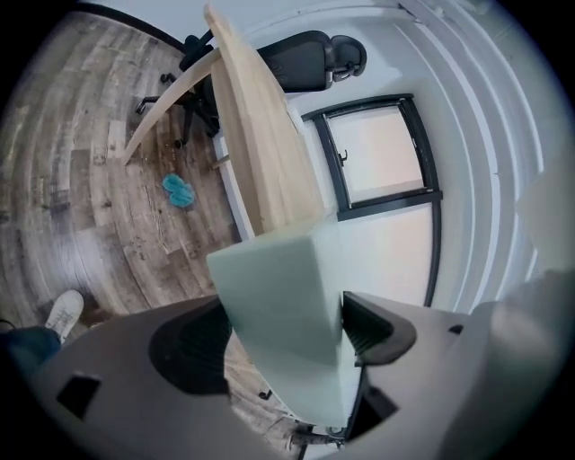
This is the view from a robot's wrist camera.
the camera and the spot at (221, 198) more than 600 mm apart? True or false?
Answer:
true
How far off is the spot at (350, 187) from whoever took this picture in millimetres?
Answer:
~1005 mm
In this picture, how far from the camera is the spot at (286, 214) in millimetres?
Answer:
~178 mm
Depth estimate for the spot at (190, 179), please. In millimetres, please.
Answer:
~725 mm
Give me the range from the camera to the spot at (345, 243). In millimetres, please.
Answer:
~1118 mm
